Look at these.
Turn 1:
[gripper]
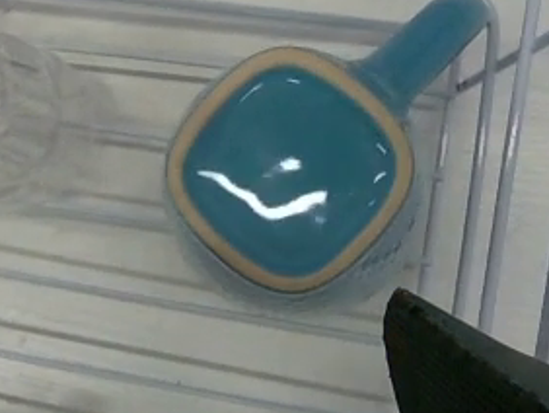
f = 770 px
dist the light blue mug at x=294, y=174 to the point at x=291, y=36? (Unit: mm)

They're about 141 millimeters apart.

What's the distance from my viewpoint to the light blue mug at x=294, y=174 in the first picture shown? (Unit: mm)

Roughly 170 millimeters from the viewpoint.

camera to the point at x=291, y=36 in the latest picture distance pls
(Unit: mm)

About 298 millimeters.

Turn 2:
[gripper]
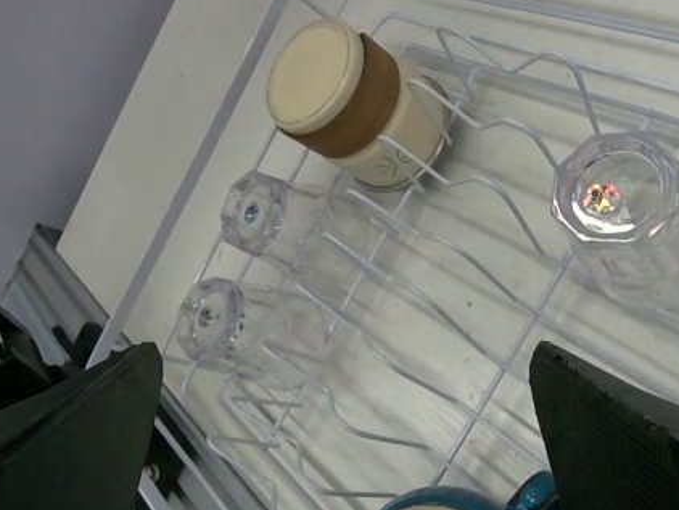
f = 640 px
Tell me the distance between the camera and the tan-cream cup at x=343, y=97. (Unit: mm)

I'd estimate 317 millimeters.

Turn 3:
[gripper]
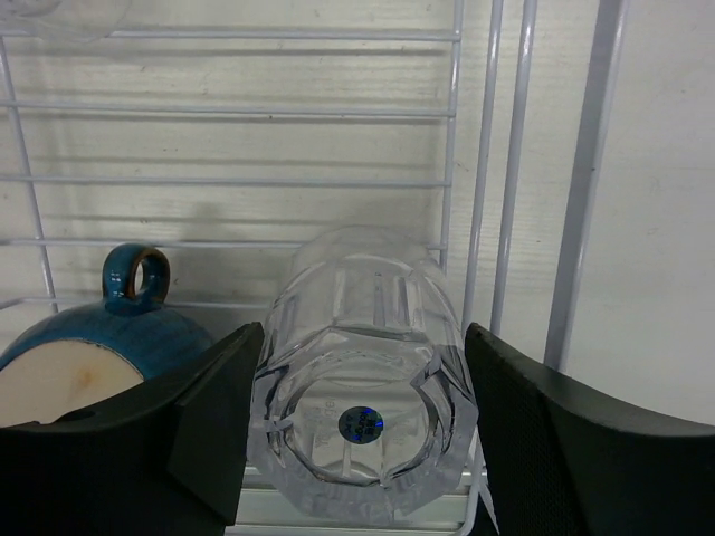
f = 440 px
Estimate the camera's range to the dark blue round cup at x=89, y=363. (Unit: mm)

That's 148 millimeters.

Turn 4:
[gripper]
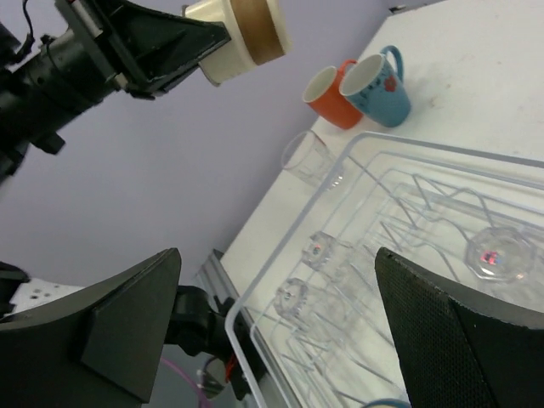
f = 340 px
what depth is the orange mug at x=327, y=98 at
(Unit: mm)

About 599 millimeters from the camera.

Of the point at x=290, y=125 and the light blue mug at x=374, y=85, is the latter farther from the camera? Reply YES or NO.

NO.

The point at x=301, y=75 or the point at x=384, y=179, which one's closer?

That's the point at x=384, y=179.

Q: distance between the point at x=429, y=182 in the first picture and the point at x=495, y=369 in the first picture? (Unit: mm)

Around 193 millimeters.

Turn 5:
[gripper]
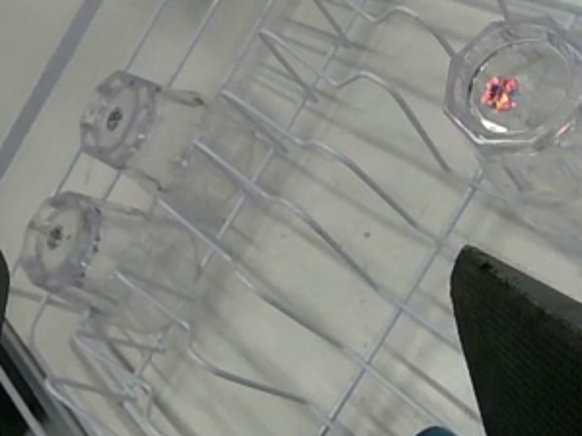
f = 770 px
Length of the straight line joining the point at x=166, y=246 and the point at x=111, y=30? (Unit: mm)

Estimated: 226 millimeters.

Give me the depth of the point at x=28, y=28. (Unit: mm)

About 632 millimeters from the camera.

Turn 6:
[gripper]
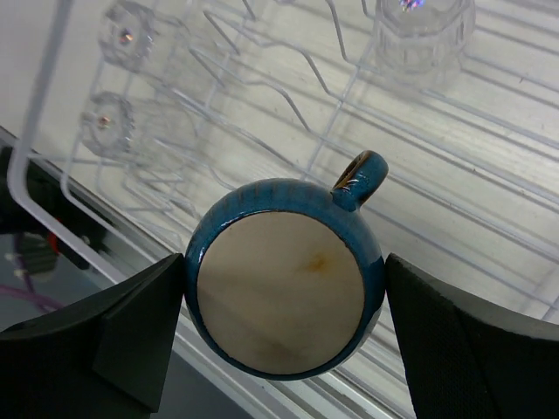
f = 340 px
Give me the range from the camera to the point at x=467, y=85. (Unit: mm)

I'd say 242 millimeters.

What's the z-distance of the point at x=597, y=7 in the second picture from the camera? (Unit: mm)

356 millimeters or so.

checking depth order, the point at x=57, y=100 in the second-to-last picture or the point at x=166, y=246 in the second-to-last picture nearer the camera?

The point at x=166, y=246 in the second-to-last picture is closest.

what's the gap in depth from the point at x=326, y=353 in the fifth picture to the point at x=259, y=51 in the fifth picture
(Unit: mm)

Looks like 82 millimeters.

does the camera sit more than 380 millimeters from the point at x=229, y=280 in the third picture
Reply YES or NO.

NO.

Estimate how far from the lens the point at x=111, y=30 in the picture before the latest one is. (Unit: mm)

The depth is 550 millimeters.

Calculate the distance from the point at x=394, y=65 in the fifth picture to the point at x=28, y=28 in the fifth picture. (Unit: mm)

Around 378 millimeters.

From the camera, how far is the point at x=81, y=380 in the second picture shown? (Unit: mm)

Around 115 millimeters.

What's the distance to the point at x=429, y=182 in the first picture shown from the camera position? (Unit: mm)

Its depth is about 293 millimeters.

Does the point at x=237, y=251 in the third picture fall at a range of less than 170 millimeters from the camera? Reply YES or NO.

NO.

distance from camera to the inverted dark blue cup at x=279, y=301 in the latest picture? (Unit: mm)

122 millimeters from the camera.

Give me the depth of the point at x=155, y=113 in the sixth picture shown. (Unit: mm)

Around 272 millimeters.

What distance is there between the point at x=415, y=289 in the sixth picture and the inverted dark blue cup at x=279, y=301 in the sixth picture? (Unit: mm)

About 46 millimeters, straight-line.

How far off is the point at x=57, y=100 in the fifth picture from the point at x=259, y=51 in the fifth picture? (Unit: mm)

Close to 200 millimeters.

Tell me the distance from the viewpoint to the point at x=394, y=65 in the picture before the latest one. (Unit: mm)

Somewhere near 388 millimeters.

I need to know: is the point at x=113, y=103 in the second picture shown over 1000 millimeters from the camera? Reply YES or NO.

NO.

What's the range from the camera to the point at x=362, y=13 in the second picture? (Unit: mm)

Maybe 478 millimeters.

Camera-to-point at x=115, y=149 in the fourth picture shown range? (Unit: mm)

I'd say 666 millimeters.

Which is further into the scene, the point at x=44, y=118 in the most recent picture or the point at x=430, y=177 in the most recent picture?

The point at x=44, y=118 in the most recent picture sits farther back.

